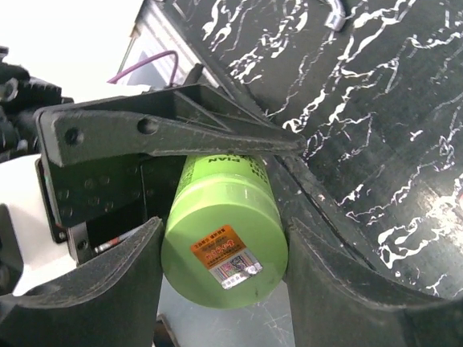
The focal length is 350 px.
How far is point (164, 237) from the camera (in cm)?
13.3
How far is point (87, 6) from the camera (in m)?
0.676
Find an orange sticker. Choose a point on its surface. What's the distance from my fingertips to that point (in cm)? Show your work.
Where the fingertips would meet: at (225, 222), depth ~ 14.9 cm
Orange sticker: at (221, 244), depth ~ 13.4 cm
Forward = object depth - fingertip depth = 13.4 - 14.9 = -1.5 cm
Right of the fingertips ~ -0.2 cm
Down from the fingertips ~ 0.7 cm
Straight-line distance = sqrt(forward**2 + right**2 + down**2) = sqrt((-1.5)**2 + (-0.2)**2 + 0.7**2) = 1.7 cm
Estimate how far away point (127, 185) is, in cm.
19.9
